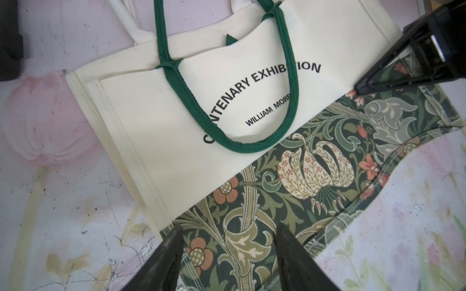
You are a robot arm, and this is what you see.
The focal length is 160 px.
- Is the green handle at (170, 64) currently to the left of your hand? Return a boolean.
- True
- answer left or right: which way must the floral cloth at (313, 183) move to be horizontally centred in the image?
- Left
- Please indicate whether the canvas bag at (342, 33) is to the right or left of the gripper jaws in the image.
- Right
- In the image, should the green handle at (170, 64) move up or down to reach the floral cloth at (313, 183)?
- Down
